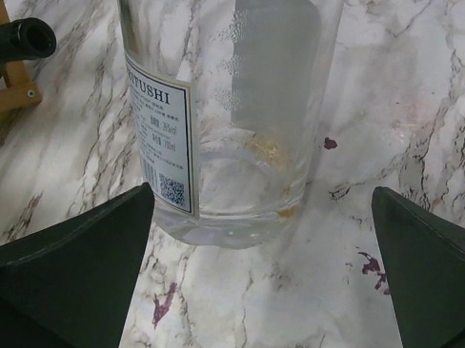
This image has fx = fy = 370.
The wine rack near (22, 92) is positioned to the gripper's left.
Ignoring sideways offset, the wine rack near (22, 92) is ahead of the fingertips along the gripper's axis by eight inches.
